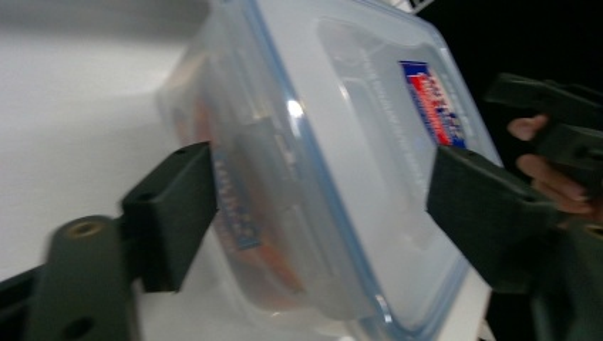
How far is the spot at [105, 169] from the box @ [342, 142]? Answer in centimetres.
~8.2 cm
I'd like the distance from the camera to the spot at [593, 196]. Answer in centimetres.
~23.2 cm
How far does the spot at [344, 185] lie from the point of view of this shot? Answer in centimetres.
~8.3 cm
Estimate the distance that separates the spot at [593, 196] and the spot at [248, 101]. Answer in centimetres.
~28.0 cm
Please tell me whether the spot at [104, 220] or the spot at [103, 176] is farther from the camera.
The spot at [103, 176]
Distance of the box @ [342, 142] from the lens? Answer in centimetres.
~8.8 cm
